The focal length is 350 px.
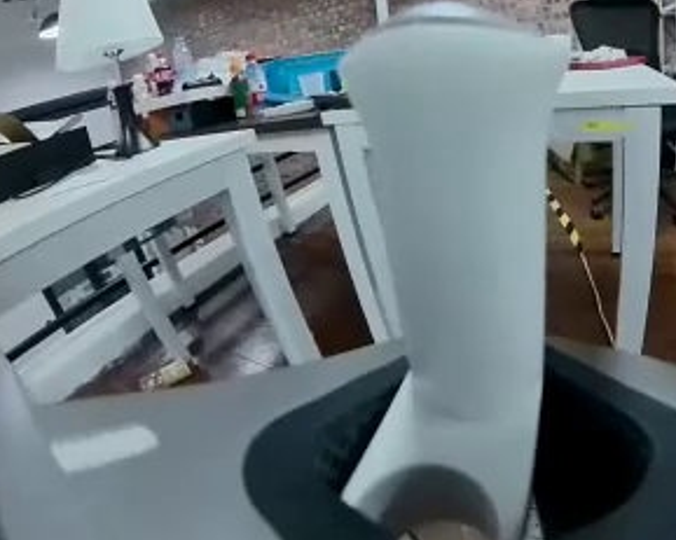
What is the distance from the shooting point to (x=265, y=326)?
4.961 feet

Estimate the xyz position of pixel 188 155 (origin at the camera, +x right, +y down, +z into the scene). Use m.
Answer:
(-0.228, -0.154, 0.534)

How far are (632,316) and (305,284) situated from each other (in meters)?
1.376

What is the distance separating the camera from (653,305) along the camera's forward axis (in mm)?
848

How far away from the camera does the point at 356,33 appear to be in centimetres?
276.9

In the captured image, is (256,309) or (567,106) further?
(256,309)

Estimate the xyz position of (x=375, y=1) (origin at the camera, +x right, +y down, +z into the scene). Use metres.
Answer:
(0.138, -2.111, 2.364)

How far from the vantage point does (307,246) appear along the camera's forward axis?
200.7cm

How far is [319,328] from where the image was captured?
1419 mm

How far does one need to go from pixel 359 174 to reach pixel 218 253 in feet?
4.811

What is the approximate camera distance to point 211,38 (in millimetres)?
3918

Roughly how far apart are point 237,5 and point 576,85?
4.270m

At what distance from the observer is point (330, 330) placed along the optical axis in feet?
4.543

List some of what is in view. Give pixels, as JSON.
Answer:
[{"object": "handle", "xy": [454, 178]}]

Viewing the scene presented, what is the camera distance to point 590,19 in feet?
3.576

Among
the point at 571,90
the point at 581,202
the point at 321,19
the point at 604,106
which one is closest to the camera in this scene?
the point at 604,106

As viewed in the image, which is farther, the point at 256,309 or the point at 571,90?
the point at 256,309

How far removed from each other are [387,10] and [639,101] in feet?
9.100
